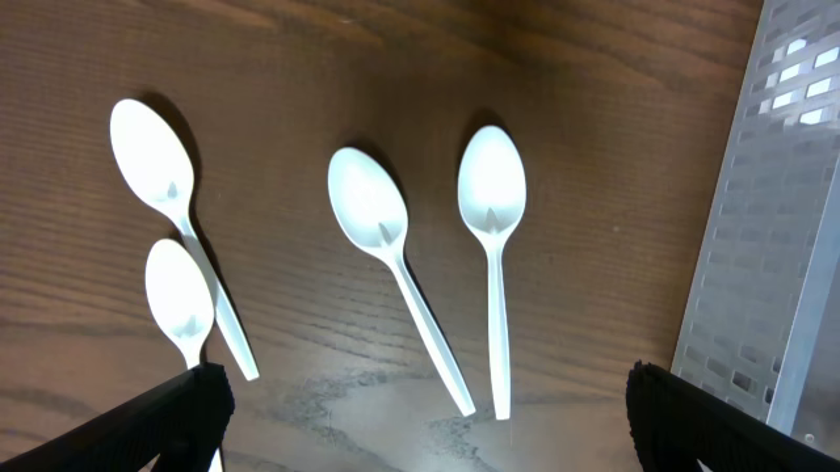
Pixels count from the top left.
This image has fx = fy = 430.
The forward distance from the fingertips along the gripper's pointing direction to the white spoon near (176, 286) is 12.8 centimetres.
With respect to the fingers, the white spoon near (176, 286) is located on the left.
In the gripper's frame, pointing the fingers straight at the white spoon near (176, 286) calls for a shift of 13.7 centimetres left and 5.6 centimetres down.
